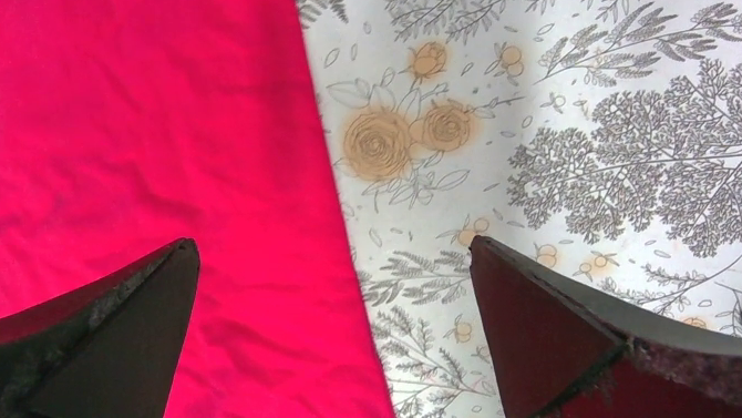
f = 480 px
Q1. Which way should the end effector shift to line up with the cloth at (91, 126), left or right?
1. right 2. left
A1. 2. left

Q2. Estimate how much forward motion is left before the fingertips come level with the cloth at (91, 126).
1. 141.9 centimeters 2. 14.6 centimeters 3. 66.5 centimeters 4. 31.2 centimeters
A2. 2. 14.6 centimeters

